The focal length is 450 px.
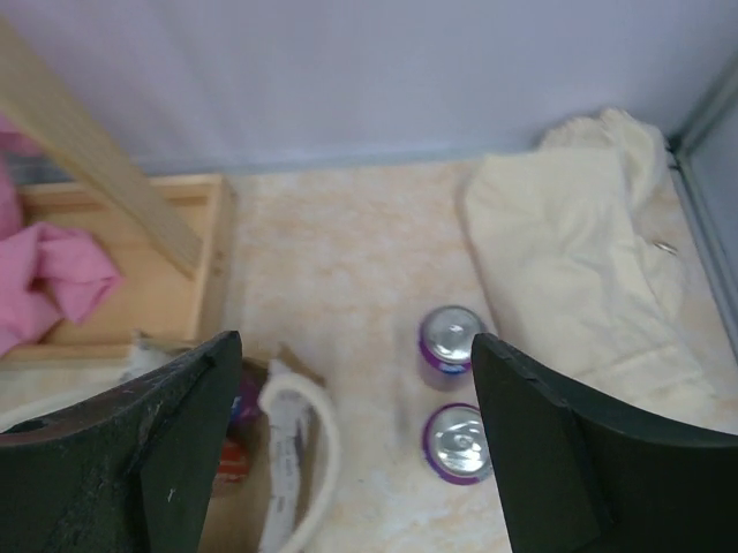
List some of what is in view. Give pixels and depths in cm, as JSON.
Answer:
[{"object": "cream cloth", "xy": [577, 265], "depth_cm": 47.9}]

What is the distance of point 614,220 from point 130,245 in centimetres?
59.5

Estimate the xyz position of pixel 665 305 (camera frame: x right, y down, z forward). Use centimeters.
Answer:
(32.8, 2.8, 49.3)

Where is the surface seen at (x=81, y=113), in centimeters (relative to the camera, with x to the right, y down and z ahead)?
(-22.3, -13.0, 34.6)

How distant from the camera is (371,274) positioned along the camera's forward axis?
55.4 cm

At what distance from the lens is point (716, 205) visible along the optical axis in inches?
22.44

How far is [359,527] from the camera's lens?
1.451 ft

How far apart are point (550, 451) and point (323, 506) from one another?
21.8cm

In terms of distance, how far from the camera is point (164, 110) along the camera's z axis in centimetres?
57.8

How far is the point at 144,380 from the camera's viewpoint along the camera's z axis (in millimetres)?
101

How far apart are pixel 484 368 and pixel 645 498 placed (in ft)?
0.239

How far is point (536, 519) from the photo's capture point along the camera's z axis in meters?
0.094

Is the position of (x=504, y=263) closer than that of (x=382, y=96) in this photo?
Yes

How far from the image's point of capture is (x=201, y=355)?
0.382 feet

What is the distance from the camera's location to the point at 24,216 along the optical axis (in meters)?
0.602

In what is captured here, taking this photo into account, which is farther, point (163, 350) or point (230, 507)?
point (230, 507)

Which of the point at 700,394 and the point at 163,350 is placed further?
the point at 700,394

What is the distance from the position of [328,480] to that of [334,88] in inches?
17.77
